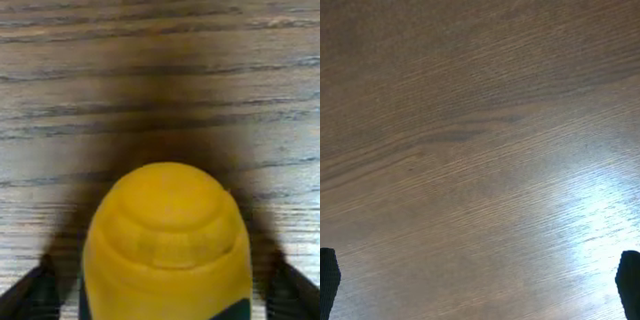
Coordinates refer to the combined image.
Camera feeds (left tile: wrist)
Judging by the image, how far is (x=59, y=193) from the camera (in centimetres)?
8.9

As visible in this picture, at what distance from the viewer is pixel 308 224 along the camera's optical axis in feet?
0.298

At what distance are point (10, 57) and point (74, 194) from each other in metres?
0.029

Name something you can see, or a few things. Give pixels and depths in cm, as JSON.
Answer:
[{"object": "handle", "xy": [165, 231], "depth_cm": 6.7}]

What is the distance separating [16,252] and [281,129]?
2.34 inches

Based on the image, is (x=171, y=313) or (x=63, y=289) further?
(x=63, y=289)

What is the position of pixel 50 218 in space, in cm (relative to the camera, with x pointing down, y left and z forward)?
(1.2, 2.2, 9.1)

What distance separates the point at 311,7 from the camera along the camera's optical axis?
0.072 metres

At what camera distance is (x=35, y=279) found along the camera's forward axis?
0.085 metres

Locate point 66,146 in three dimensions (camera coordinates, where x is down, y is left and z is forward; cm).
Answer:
(-0.3, 1.8, 8.4)

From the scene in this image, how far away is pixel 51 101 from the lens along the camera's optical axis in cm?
8.0

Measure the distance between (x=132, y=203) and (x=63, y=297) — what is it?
4.3cm

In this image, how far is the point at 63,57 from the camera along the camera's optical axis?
77mm

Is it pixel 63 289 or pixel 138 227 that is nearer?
pixel 138 227

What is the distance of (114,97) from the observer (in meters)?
0.080

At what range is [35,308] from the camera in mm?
82
